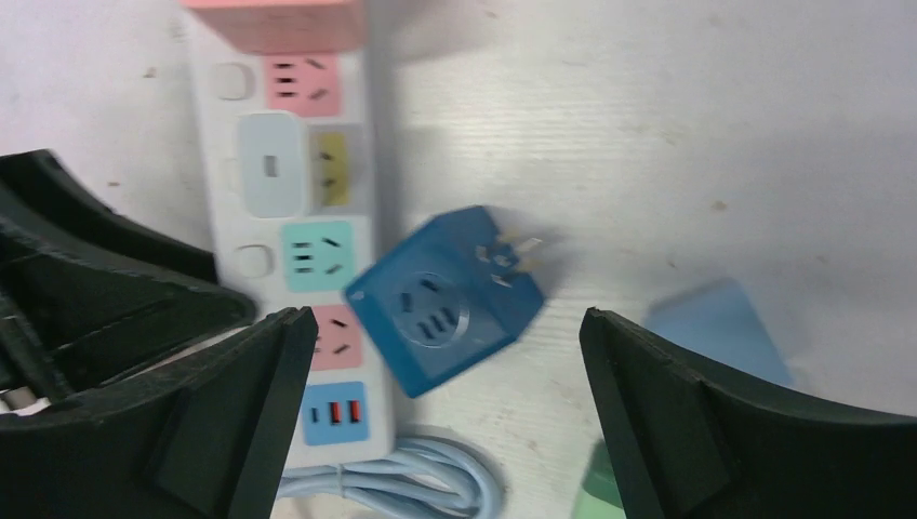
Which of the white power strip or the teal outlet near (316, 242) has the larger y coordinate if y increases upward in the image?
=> the white power strip
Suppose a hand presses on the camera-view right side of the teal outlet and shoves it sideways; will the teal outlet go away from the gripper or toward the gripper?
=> away from the gripper
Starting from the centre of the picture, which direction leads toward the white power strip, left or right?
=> left
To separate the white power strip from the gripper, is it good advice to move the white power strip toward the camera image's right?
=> no
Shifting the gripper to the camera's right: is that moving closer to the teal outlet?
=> no
